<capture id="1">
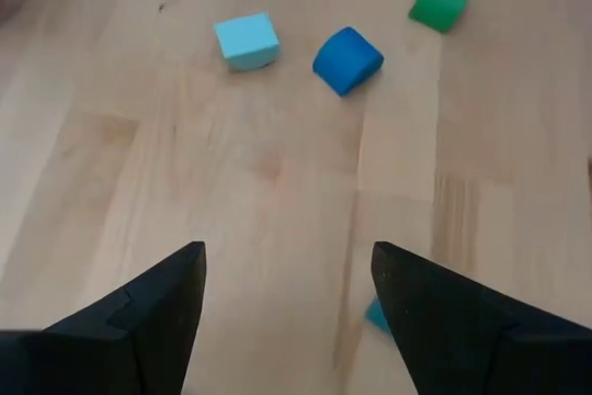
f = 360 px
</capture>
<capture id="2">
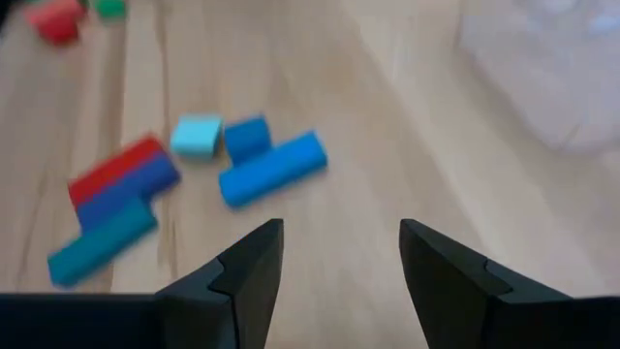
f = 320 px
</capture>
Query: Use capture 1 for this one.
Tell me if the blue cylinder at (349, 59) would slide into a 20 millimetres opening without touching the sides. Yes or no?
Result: no
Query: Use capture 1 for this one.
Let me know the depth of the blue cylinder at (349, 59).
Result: 218 millimetres
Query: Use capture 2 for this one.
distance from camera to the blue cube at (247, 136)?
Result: 229 millimetres
